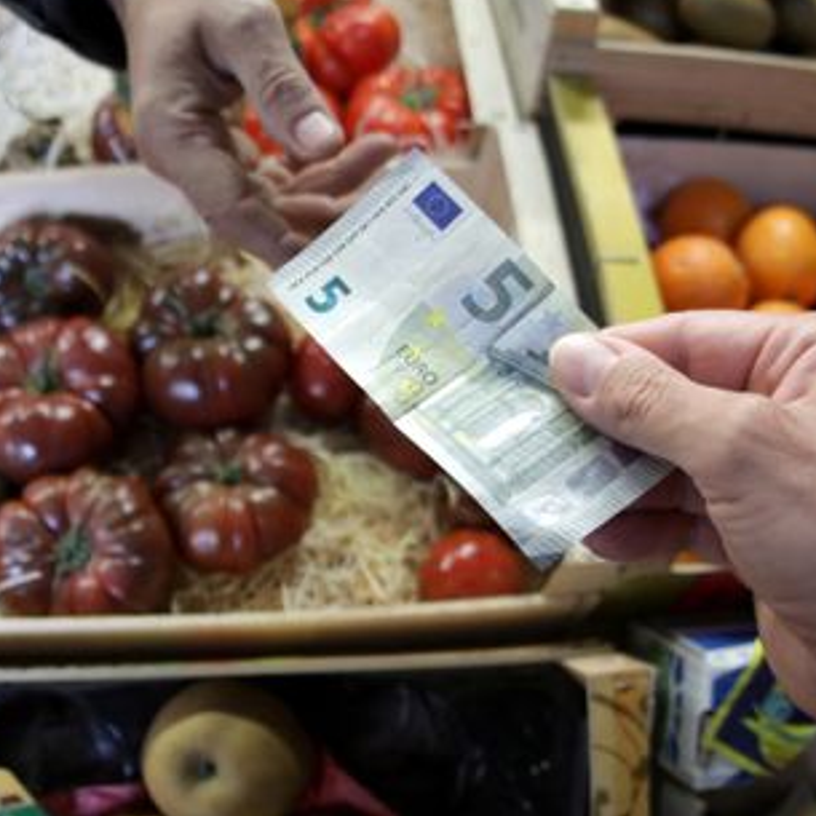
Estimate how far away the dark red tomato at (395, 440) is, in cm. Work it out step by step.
Endpoints: (360, 406), (433, 479)
Real size ≈ 5.3 cm
Size in pixels = √((433 − 360)² + (479 − 406)²) = 103 px
Focal length ≈ 1250 px
Depth = focal length × real size / size in pixels = 1250 × 5.3 / 103 = 64.3 cm
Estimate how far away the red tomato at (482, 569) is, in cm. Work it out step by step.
Endpoints: (417, 578), (532, 570)
Real size ≈ 5.4 cm
Size in pixels = √((532 − 417)² + (578 − 570)²) = 115 px
Depth = focal length × real size / size in pixels = 1250 × 5.4 / 115 = 58.7 cm
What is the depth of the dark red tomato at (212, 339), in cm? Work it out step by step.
Endpoints: (207, 266), (207, 431)
Real size ≈ 8.6 cm
Size in pixels = 431 − 266 = 165 px
Depth = focal length × real size / size in pixels = 1250 × 8.6 / 165 = 65.2 cm
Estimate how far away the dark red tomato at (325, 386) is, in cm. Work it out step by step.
Endpoints: (292, 354), (353, 420)
Real size ≈ 4.8 cm
Size in pixels = √((353 − 292)² + (420 − 354)²) = 90 px
Depth = focal length × real size / size in pixels = 1250 × 4.8 / 90 = 66.7 cm
